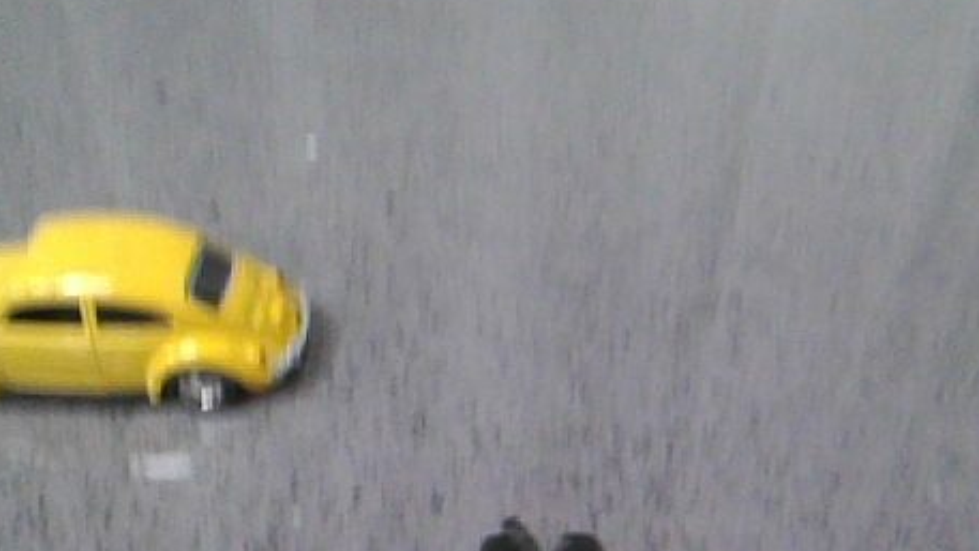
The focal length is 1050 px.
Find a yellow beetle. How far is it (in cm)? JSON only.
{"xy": [116, 303], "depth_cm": 27.0}
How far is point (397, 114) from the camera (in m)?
0.418
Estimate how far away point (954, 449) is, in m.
0.290
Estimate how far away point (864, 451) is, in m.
0.287
